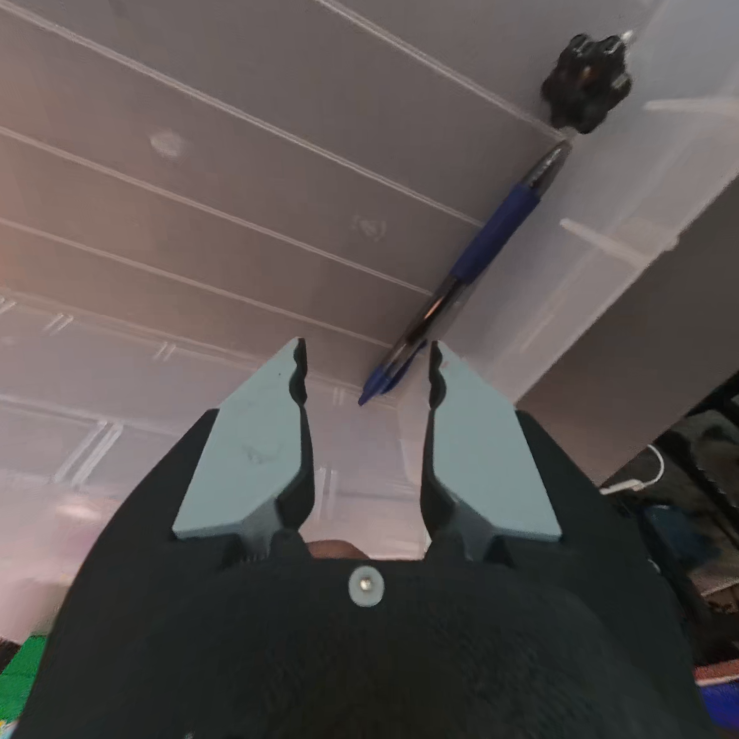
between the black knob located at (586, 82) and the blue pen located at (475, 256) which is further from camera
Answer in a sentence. Between the black knob located at (586, 82) and the blue pen located at (475, 256), the object deeper in the scene is the blue pen.
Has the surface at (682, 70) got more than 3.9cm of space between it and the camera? Yes
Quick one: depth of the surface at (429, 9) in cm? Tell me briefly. The camera is separated from the surface at (429, 9) by 9.0cm.
